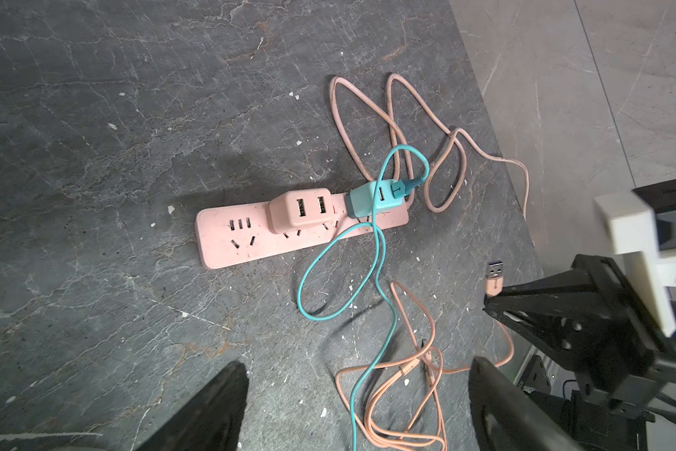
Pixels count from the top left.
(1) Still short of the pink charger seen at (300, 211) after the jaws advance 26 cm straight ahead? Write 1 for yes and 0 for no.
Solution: 0
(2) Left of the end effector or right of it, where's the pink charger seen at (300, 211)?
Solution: Confirmed: left.
